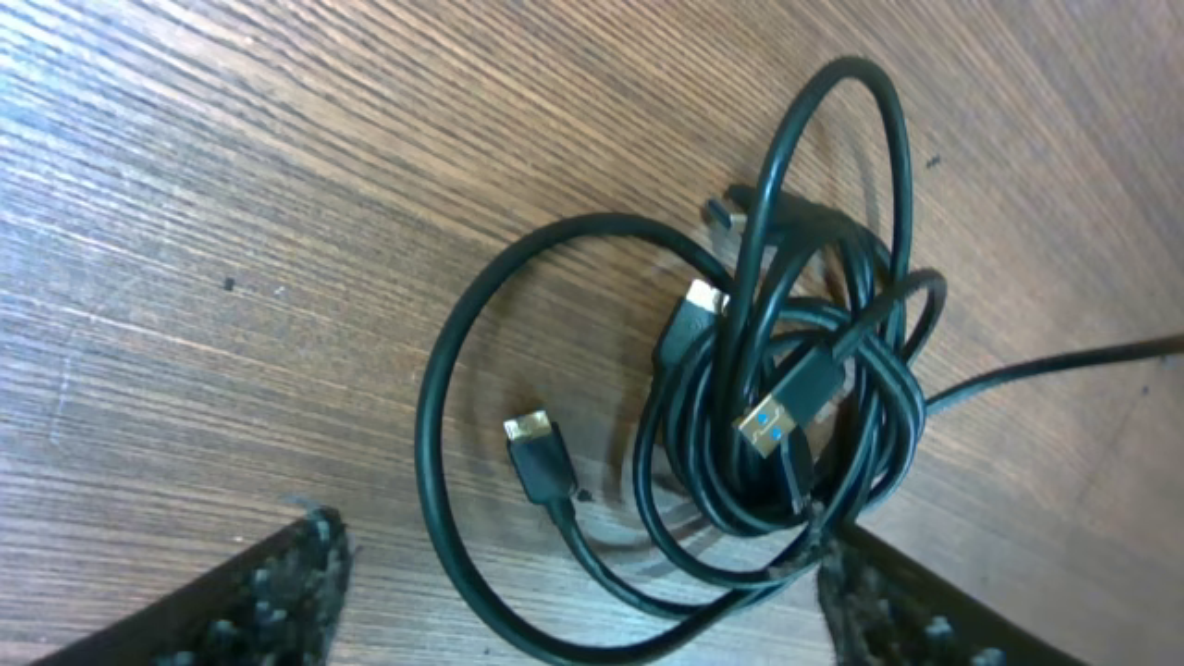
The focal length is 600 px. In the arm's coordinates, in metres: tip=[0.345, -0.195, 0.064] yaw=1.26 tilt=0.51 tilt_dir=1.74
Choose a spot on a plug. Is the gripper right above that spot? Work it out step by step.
Plug: at (537, 444)
Where the gripper would land: (464, 400)
Offset right in the image ≈ 0.016 m
Offset up in the image ≈ -0.012 m
Image right, in the arm's axes = (cos(yaw), sin(yaw)) = (cos(1.26), sin(1.26)) = (0.306, 0.952)
Image up, in the arm's axes = (-sin(yaw), cos(yaw)) = (-0.952, 0.306)
Move = offset right × image right + offset up × image up = 0.016 × (0.306, 0.952) + (-0.012) × (-0.952, 0.306) = (0.016, 0.012) m
New position = tip + move = (0.345, -0.195) + (0.016, 0.012) = (0.361, -0.183) m
Length of the move = √(0.016² + 0.012²) = 0.02000 m
Lined up (within 0.02 m)? 0.02000 ≥ 0.02, so no
